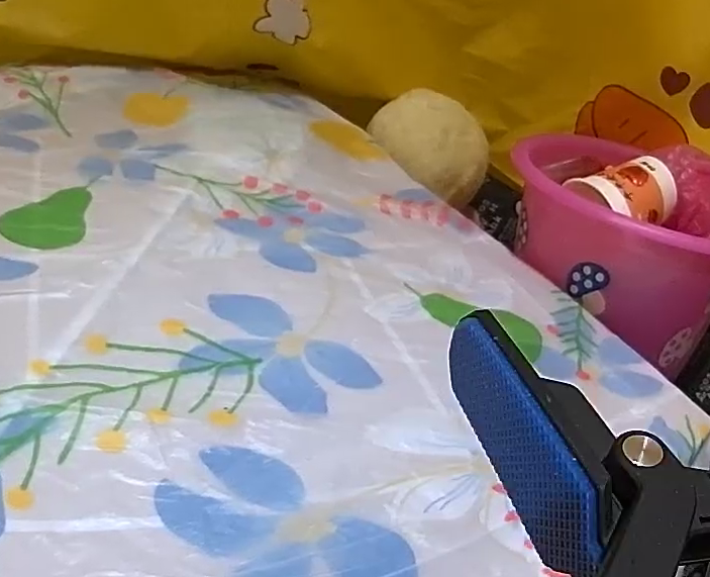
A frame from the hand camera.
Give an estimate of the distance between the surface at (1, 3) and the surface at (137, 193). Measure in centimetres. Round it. Estimated: 28 cm.
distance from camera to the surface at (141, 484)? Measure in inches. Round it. Roughly 9 in from the viewpoint.
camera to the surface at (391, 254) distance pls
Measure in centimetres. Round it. Looks like 44 cm.
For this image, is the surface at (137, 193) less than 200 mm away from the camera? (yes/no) No
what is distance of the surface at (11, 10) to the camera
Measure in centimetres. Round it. 48 cm from the camera.
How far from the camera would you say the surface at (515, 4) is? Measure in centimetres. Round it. 72 cm, roughly.
